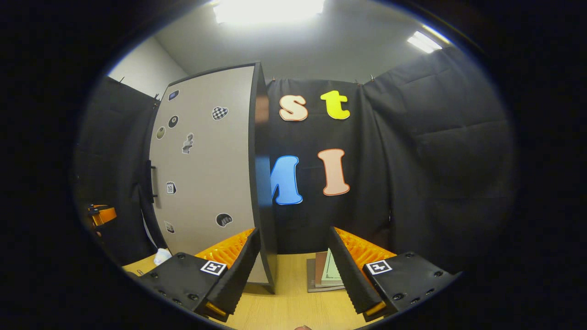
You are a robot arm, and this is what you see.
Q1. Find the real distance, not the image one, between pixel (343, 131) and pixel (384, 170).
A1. 15.0 in

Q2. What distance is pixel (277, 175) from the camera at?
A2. 35.0 in

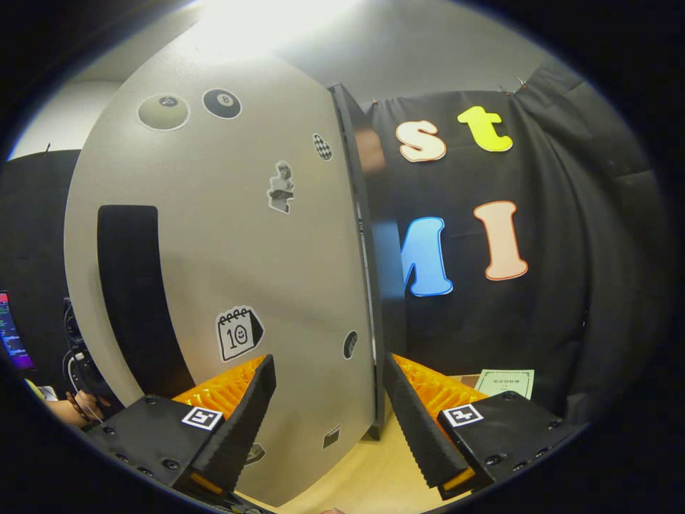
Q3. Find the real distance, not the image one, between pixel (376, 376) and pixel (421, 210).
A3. 24.5 in

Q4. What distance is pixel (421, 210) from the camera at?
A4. 29.7 in

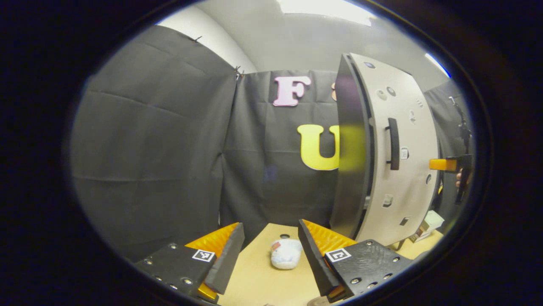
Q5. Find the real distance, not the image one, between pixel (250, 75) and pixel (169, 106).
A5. 33.1 in

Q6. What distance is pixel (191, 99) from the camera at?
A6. 26.2 in

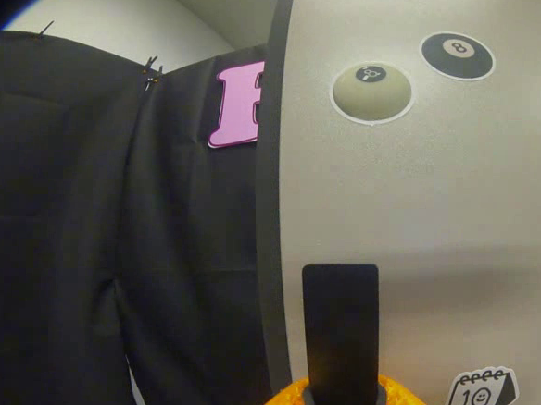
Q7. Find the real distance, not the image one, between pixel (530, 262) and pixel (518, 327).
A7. 1.6 in

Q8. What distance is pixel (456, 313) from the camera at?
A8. 4.4 in

